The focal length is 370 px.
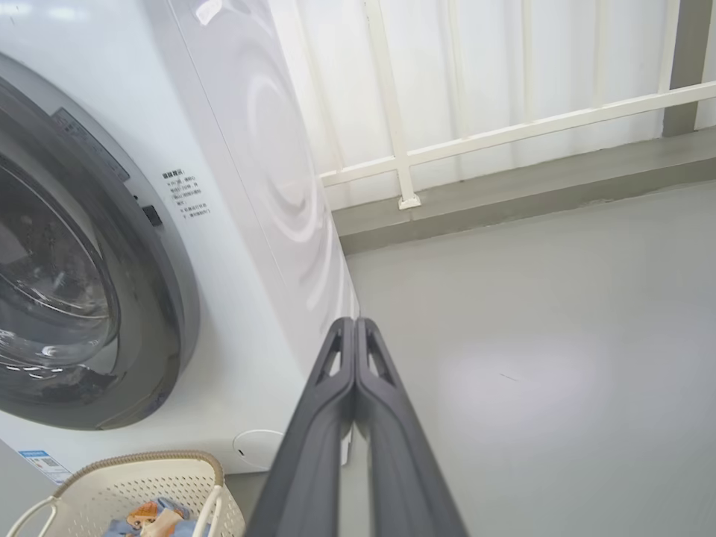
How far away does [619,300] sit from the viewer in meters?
0.727

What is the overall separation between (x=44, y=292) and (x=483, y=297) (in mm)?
793

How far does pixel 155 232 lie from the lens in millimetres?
330

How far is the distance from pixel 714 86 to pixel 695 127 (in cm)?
16.0

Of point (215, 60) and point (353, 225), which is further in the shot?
point (353, 225)

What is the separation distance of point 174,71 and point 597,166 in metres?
1.193

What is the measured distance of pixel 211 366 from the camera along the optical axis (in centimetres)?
45.3

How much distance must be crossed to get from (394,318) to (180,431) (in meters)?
0.494

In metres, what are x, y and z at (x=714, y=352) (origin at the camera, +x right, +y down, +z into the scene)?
(0.551, 0.130, 0.576)

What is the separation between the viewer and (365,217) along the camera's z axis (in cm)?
122.5

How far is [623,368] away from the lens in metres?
0.599

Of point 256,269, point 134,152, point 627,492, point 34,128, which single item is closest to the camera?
point 34,128

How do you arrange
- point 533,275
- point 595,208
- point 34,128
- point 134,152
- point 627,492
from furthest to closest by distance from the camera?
point 595,208
point 533,275
point 627,492
point 134,152
point 34,128

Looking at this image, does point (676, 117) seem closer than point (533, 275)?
No

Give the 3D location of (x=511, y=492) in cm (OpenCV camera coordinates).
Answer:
(19.8, 29.0, 48.4)

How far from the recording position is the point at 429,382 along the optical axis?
0.676 m

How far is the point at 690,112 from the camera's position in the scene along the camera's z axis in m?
1.096

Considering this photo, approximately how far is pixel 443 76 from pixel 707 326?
85.2 centimetres

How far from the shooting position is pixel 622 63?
100.3 centimetres

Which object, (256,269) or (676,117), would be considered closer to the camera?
(256,269)

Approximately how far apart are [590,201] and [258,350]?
1034 millimetres

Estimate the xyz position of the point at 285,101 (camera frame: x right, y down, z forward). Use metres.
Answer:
(-0.111, -0.256, 0.561)

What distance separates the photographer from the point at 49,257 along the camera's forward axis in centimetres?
43.7
